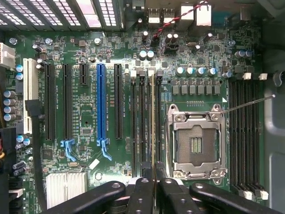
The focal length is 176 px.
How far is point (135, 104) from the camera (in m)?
0.216
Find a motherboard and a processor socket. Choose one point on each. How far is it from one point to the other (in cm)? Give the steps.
Motherboard: at (89, 58), depth: about 21.5 cm
Processor socket: at (195, 143), depth: about 21.9 cm
Difference in the image plane: about 16.8 cm
Depth difference = 21.9 - 21.5 = 0.4 cm
Total distance = sqrt(difference in the image plane^2 + depth difference^2) = sqrt(16.8^2 + 0.4^2) = 16.8 cm
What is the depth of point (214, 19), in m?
0.216
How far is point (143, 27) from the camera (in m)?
0.218
